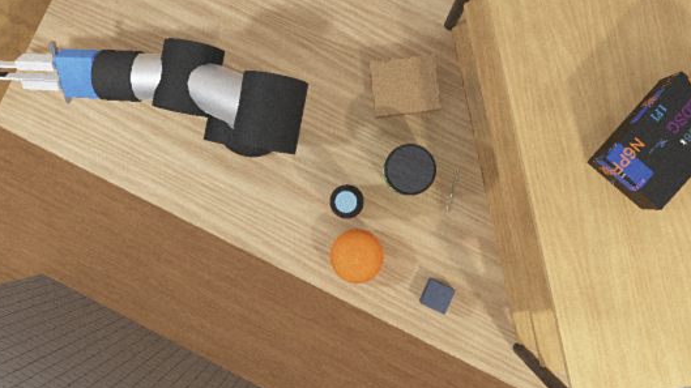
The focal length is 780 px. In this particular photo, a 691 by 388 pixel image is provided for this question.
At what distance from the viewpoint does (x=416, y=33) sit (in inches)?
48.26

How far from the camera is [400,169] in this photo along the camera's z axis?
3.663 feet

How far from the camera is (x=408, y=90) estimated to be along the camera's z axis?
1194 mm

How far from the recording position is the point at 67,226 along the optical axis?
187.8cm

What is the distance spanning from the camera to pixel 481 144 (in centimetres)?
120.6

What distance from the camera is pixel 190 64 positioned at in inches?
40.27

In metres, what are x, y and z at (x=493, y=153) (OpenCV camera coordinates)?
(0.226, -0.063, 1.205)

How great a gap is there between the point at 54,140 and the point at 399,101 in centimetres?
55.6

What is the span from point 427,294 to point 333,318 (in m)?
0.705

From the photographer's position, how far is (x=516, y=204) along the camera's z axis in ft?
3.438

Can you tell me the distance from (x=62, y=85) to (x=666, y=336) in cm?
84.7

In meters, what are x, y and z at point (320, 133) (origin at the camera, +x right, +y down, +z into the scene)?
(-0.039, -0.095, 1.230)

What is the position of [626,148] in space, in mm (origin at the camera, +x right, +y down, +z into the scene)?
(293, -48, 827)

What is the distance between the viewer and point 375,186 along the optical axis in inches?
48.32

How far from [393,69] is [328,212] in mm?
243

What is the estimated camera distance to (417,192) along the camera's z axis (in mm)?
1117
